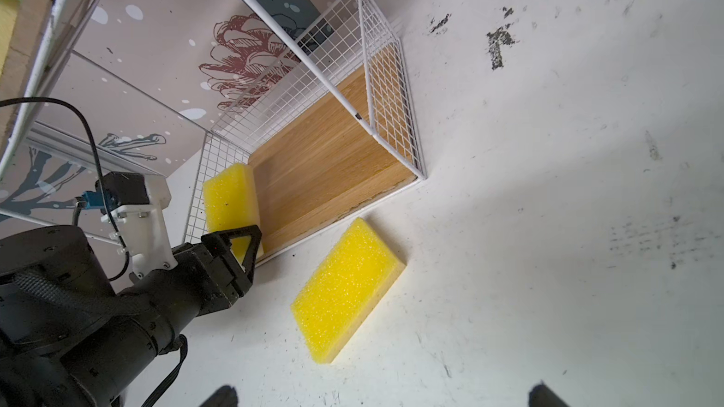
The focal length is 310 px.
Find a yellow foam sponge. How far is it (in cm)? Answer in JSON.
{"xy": [340, 295], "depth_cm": 28.3}
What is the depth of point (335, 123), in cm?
38.8
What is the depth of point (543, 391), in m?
0.09
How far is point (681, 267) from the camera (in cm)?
17.0
